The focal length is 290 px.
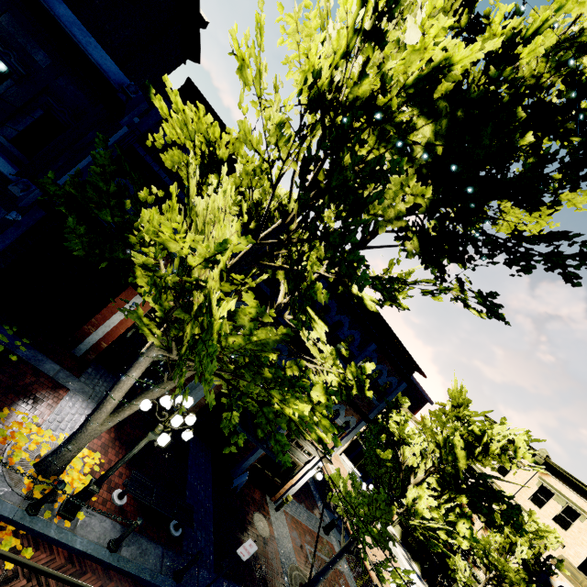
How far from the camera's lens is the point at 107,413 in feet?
22.6

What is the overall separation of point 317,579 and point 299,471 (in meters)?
3.88

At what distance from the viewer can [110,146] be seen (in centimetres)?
947

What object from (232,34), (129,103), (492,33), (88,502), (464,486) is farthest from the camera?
(464,486)

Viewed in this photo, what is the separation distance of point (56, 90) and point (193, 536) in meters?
13.5

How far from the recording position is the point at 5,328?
891 centimetres

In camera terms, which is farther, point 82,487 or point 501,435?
point 501,435

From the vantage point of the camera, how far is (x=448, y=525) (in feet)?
31.5

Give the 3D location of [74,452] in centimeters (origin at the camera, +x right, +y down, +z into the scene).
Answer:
(-514, 374, 690)

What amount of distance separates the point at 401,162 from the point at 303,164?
1.75m

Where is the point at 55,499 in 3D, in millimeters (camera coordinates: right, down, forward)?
(-5363, 4640, 6613)

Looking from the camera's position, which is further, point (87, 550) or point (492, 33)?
point (87, 550)

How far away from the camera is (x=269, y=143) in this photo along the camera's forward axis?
481 centimetres

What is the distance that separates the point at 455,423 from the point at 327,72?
11.3 metres

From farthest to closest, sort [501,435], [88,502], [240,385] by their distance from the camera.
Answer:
1. [501,435]
2. [88,502]
3. [240,385]

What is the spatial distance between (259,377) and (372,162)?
4.63 metres

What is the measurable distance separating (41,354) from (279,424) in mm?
8575

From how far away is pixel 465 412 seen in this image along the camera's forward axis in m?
9.33

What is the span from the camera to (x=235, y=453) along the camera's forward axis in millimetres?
13305

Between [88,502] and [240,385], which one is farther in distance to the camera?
[88,502]

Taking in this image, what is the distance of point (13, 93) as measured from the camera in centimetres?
780

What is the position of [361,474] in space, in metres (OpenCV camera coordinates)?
(8.52, 22.59, 36.59)

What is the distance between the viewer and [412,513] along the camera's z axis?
10117mm
